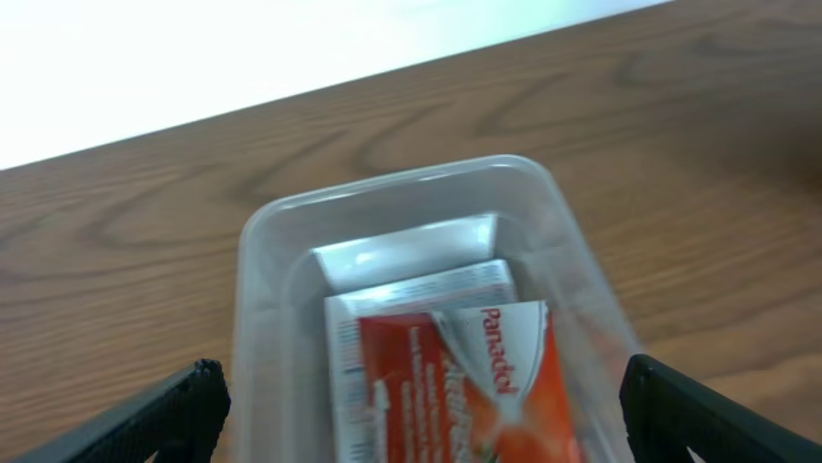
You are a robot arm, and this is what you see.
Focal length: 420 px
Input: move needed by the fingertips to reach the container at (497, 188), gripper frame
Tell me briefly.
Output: Move the gripper 3.8 cm to the right, 0.7 cm up and 10.8 cm forward.
